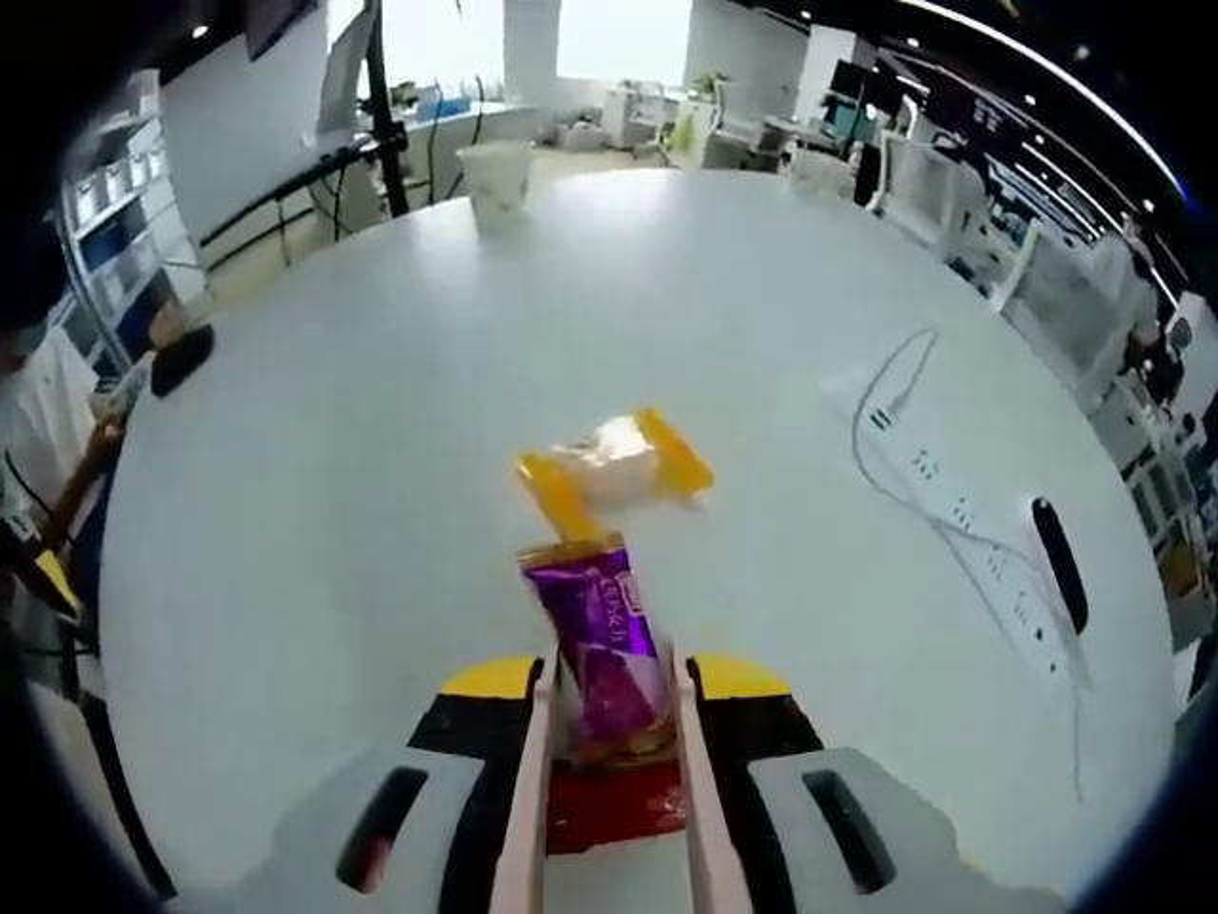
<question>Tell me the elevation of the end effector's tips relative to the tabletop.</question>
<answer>approximately 2.0 cm</answer>
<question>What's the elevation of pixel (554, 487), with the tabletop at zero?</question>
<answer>approximately 1.5 cm</answer>
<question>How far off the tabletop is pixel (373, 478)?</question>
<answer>approximately 0.0 cm</answer>
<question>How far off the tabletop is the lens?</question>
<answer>approximately 15.6 cm</answer>
